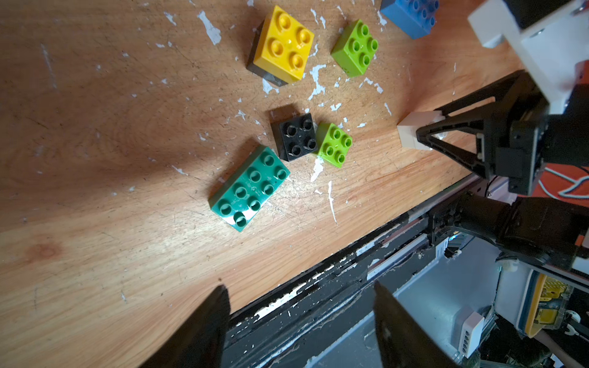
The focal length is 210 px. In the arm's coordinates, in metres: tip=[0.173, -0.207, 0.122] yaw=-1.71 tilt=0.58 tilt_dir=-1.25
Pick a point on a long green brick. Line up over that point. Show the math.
Long green brick: pixel (250, 187)
Where the gripper would land: (244, 223)
Gap right in the picture ≈ 0.006 m
Gap up in the picture ≈ 0.026 m
Picture right, in the arm's axes = (cos(yaw), sin(yaw)) = (cos(-1.71), sin(-1.71)) = (-0.139, -0.990)
Picture up, in the arm's axes = (-sin(yaw), cos(yaw)) = (0.990, -0.139)
Move = gap right × picture right + gap up × picture up = 0.006 × (-0.139, -0.990) + 0.026 × (0.990, -0.139) = (0.025, -0.010) m
Goal = tip + move = (0.173, -0.207) + (0.025, -0.010) = (0.198, -0.217) m
Distance to move = √(0.025² + (-0.010)²) = 0.027 m
Already lined up (within 0.02 m)? 0.027 ≥ 0.02, so no
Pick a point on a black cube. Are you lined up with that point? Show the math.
Black cube: pixel (295, 136)
Where the gripper would land: (244, 223)
Gap right in the picture ≈ 0.048 m
Gap up in the picture ≈ 0.064 m
Picture right, in the arm's axes = (cos(yaw), sin(yaw)) = (cos(-1.71), sin(-1.71)) = (-0.139, -0.990)
Picture up, in the arm's axes = (-sin(yaw), cos(yaw)) = (0.990, -0.139)
Move = gap right × picture right + gap up × picture up = 0.048 × (-0.139, -0.990) + 0.064 × (0.990, -0.139) = (0.057, -0.056) m
Goal = tip + move = (0.173, -0.207) + (0.057, -0.056) = (0.230, -0.263) m
Distance to move = √(0.057² + (-0.056)²) = 0.080 m
Lined up (within 0.02 m)? 0.080 ≥ 0.02, so no
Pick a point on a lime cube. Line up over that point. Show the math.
Lime cube: pixel (335, 145)
Where the gripper would land: (244, 223)
Gap right in the picture ≈ 0.091 m
Gap up in the picture ≈ 0.055 m
Picture right, in the arm's axes = (cos(yaw), sin(yaw)) = (cos(-1.71), sin(-1.71)) = (-0.139, -0.990)
Picture up, in the arm's axes = (-sin(yaw), cos(yaw)) = (0.990, -0.139)
Move = gap right × picture right + gap up × picture up = 0.091 × (-0.139, -0.990) + 0.055 × (0.990, -0.139) = (0.042, -0.098) m
Goal = tip + move = (0.173, -0.207) + (0.042, -0.098) = (0.215, -0.305) m
Distance to move = √(0.042² + (-0.098)²) = 0.107 m
Already lined up (within 0.02 m)? 0.107 ≥ 0.02, so no
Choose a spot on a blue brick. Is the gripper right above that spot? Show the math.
Blue brick: pixel (411, 15)
Where the gripper would land: (244, 223)
Gap right in the picture ≈ 0.183 m
Gap up in the picture ≈ 0.177 m
Picture right, in the arm's axes = (cos(yaw), sin(yaw)) = (cos(-1.71), sin(-1.71)) = (-0.139, -0.990)
Picture up, in the arm's axes = (-sin(yaw), cos(yaw)) = (0.990, -0.139)
Move = gap right × picture right + gap up × picture up = 0.183 × (-0.139, -0.990) + 0.177 × (0.990, -0.139) = (0.150, -0.206) m
Goal = tip + move = (0.173, -0.207) + (0.150, -0.206) = (0.323, -0.413) m
Distance to move = √(0.150² + (-0.206)²) = 0.255 m
Lined up (within 0.02 m)? 0.255 ≥ 0.02, so no
